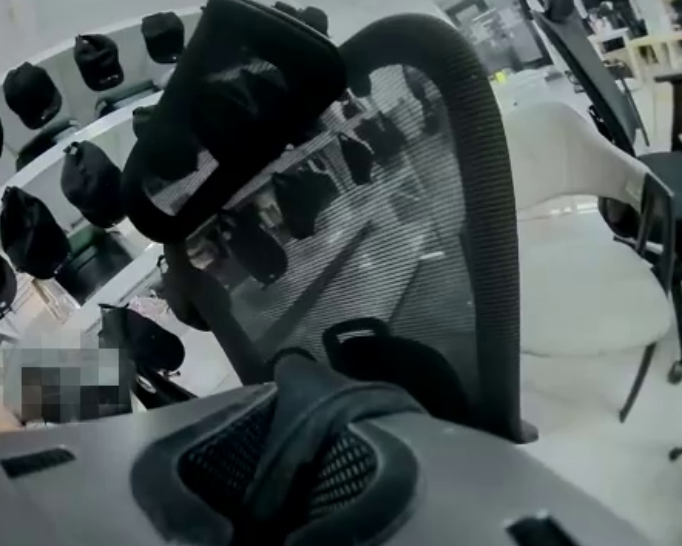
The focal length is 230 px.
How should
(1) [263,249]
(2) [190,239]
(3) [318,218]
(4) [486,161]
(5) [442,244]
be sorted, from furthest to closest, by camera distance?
(2) [190,239], (1) [263,249], (3) [318,218], (5) [442,244], (4) [486,161]

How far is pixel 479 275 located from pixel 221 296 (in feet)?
1.202

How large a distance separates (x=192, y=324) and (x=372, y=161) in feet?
1.810

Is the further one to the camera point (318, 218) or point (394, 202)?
point (318, 218)

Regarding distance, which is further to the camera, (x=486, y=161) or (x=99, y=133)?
(x=99, y=133)

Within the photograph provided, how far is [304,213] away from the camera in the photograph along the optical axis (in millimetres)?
253

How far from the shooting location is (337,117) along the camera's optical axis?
200mm

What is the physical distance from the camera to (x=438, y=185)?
0.191 m

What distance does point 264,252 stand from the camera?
294 mm

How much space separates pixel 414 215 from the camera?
20.9cm

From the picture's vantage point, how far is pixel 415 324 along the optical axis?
24.4 cm

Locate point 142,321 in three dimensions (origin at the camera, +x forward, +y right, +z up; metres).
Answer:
(0.405, -0.447, -0.117)

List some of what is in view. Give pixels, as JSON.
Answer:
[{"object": "padded shoulder strap", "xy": [324, 463]}]

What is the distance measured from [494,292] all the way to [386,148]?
15.7 cm

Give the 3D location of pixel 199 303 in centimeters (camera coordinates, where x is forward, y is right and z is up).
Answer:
(39.5, -27.1, -6.1)

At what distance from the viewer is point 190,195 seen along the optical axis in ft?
0.864

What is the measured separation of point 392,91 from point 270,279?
25.5 centimetres

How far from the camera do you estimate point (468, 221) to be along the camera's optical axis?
7.54 inches
